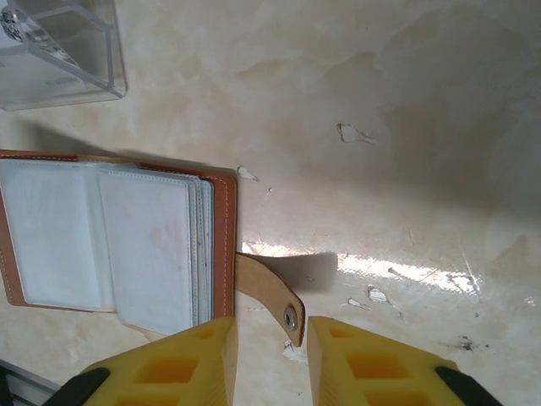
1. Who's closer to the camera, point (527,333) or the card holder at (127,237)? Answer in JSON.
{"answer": "point (527,333)"}
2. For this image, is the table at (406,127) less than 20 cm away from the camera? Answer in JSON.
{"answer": true}
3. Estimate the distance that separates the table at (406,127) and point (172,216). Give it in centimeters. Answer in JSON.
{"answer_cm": 11.6}
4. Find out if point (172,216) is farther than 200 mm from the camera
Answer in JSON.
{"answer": false}
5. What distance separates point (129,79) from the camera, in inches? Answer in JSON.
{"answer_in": 6.7}
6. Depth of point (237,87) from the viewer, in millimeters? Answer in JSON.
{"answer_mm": 149}
